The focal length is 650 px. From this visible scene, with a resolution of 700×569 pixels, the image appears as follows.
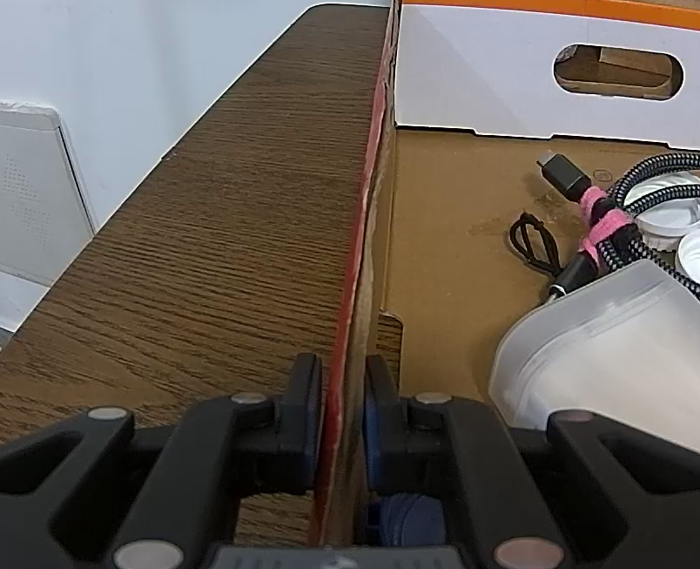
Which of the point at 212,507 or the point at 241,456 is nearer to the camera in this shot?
the point at 212,507

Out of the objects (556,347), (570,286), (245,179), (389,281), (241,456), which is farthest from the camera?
(245,179)

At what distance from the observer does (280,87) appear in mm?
372

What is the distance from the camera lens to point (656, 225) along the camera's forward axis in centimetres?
23.7

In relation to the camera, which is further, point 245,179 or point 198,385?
point 245,179

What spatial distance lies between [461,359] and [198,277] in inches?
4.31

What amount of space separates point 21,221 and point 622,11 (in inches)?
32.97

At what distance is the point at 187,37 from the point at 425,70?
1.162 feet

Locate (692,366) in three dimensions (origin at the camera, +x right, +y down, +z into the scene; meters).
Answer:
(0.094, 0.025, 0.161)

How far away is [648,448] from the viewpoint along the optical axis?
8.2 cm

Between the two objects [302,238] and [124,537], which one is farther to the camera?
[302,238]

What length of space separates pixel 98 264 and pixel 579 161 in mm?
226

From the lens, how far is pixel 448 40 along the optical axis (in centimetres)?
28.6

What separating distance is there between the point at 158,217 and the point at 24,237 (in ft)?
2.305

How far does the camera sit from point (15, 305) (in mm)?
1032

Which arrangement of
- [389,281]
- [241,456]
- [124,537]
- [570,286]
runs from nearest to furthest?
[124,537] → [241,456] → [570,286] → [389,281]

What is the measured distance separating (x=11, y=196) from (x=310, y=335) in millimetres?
752

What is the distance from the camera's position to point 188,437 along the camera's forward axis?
0.087 metres

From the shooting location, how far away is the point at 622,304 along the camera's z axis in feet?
0.578

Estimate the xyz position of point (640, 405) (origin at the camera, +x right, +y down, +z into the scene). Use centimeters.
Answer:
(7.5, 3.3, 15.6)

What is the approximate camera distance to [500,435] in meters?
0.090

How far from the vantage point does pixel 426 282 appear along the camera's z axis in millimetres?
248

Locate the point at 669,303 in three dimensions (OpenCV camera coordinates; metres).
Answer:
(0.094, 0.008, 0.176)
